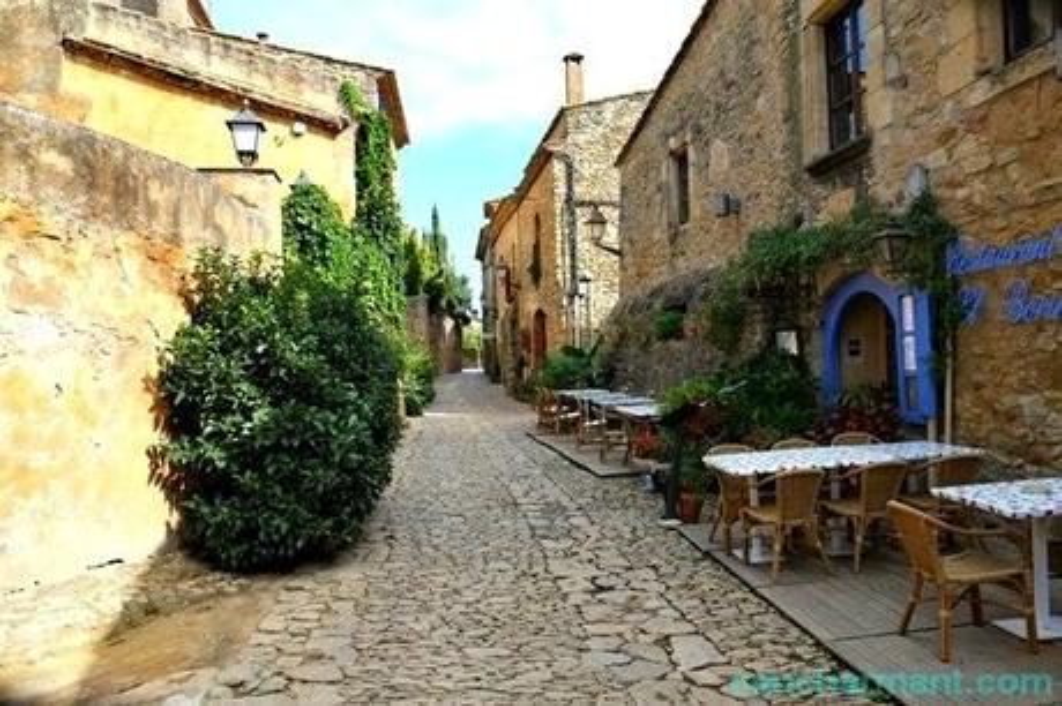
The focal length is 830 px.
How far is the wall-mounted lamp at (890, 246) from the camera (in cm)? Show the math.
Opposite edges: (892, 224), (892, 268)
Real span ≈ 33.0 cm
Span in the image = 268 − 224 = 44 px
Distance from the camera = focal length × real span / span in the image = 830 × 33.0 / 44 = 622.5 cm
